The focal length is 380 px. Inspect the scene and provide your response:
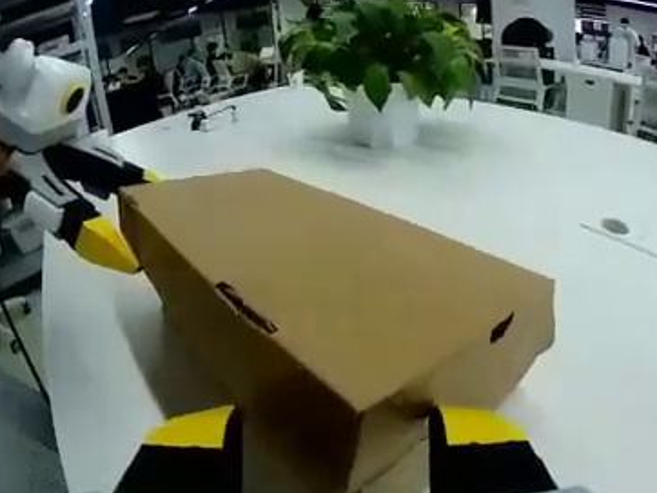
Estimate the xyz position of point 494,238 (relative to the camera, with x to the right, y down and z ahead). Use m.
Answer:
(0.184, -0.009, 0.396)

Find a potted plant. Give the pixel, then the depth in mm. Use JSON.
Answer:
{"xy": [383, 53], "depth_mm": 573}

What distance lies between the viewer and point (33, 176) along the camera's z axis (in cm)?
20.8

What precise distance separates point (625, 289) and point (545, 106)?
319.7 cm

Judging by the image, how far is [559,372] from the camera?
0.232 meters

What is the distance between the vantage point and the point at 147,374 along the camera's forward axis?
27.7cm

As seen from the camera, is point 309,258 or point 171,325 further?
point 171,325

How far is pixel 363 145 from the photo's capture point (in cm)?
73.7

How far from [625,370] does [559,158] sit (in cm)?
50.4

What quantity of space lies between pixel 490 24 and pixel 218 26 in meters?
4.458

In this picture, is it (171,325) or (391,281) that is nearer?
(391,281)

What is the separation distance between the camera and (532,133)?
2.458 ft

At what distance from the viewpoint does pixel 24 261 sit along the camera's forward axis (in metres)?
1.863

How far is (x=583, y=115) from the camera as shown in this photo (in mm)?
2374

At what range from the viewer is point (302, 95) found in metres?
1.482

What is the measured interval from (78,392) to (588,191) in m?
0.676

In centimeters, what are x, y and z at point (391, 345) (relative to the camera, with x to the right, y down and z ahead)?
(1.9, 3.0, 11.1)

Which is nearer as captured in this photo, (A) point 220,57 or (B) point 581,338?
(B) point 581,338
